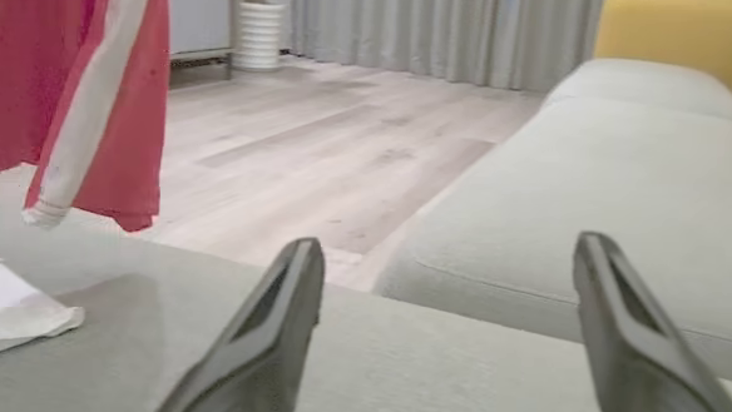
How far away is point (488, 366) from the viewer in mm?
368

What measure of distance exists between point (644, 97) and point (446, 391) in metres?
1.419

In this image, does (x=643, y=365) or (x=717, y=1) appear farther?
(x=717, y=1)

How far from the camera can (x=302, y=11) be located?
4117mm

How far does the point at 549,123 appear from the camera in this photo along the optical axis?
1138 millimetres

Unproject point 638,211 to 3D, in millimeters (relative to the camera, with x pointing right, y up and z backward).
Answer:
(312, -6, -677)

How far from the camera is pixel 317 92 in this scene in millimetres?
3105

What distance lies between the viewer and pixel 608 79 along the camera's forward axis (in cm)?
179.8

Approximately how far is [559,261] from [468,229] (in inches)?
4.17

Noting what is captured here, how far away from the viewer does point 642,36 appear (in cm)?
249.2

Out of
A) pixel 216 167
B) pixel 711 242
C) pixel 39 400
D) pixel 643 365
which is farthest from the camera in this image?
pixel 216 167

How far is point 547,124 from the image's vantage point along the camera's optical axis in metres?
1.143

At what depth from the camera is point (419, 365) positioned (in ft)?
1.186

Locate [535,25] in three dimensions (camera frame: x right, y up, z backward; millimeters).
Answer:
(994, 1061, -3535)

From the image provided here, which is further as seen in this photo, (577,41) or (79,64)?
(577,41)

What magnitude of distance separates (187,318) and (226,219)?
1.175 m

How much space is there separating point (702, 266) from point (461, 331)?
0.305 m

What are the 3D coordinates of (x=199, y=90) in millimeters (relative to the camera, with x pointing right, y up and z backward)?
(-753, 529, -2944)

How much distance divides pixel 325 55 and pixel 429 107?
4.684ft

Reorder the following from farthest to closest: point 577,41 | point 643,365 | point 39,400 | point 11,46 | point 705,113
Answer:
point 577,41
point 705,113
point 11,46
point 39,400
point 643,365

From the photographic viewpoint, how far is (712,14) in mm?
2332

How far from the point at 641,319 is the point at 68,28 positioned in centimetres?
36.4

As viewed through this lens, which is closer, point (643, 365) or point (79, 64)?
point (643, 365)
